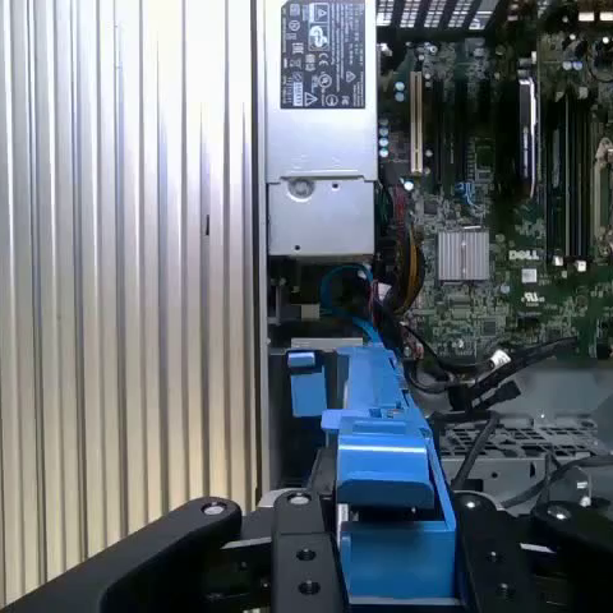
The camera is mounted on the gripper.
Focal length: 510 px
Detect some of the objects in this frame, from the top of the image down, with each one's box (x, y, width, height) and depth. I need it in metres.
- blue cable: [319, 264, 63, 80], 0.361 m
- black cable: [373, 296, 31, 59], 0.383 m
- black cable: [404, 326, 88, 48], 0.440 m
- black cable: [471, 337, 106, 60], 0.304 m
- black cable: [404, 361, 58, 34], 0.442 m
- black cable: [451, 412, 50, 78], 0.266 m
- black cable: [541, 451, 20, 39], 0.356 m

